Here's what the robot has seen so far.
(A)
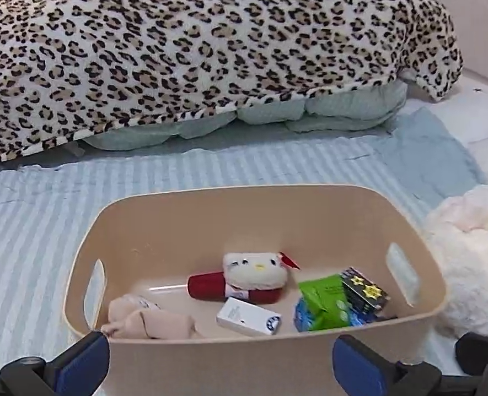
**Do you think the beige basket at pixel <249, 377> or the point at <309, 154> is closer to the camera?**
the beige basket at pixel <249, 377>

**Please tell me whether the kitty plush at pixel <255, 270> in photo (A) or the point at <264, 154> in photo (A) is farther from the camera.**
the point at <264, 154> in photo (A)

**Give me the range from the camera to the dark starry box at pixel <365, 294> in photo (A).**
about 14.3 inches

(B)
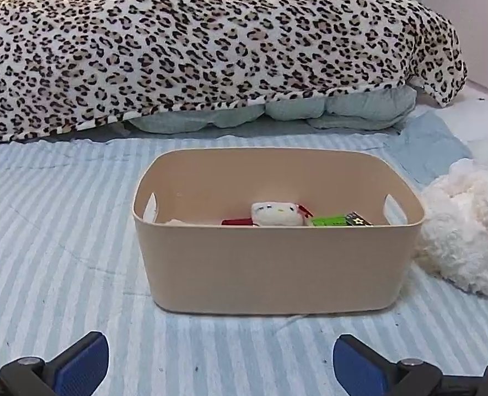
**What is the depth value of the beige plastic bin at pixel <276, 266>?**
about 14.7 inches

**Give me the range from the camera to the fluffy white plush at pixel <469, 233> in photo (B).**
about 17.4 inches

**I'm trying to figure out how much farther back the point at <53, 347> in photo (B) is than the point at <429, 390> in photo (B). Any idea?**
about 10.7 inches

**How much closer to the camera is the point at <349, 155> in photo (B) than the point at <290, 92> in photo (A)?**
8.3 inches

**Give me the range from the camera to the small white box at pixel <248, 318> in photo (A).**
about 15.7 inches

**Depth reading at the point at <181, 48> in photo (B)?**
about 30.7 inches

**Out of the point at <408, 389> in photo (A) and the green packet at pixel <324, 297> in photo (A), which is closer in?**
the point at <408, 389> in photo (A)

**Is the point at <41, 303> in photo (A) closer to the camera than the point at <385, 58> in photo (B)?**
yes

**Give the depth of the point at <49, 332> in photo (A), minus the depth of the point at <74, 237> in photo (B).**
-5.6 inches

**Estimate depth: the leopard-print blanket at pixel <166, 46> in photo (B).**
about 30.5 inches

